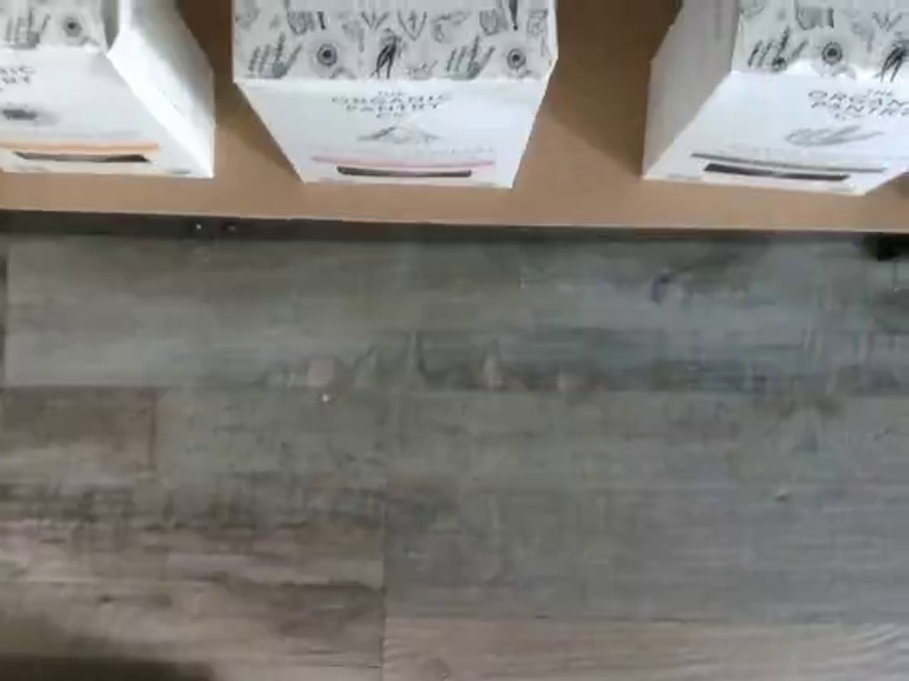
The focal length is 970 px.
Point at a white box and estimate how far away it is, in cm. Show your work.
Location: (417, 92)
Edge pixels: (245, 93), (544, 93)
Size in pixels = 544 - 245 = 299 px
True size ≈ 11.8 cm
Distance from the camera = focal length × true size / size in pixels = 970 × 11.8 / 299 = 38.3 cm
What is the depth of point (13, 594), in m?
0.62
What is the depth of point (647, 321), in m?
0.61
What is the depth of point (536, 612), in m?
0.61
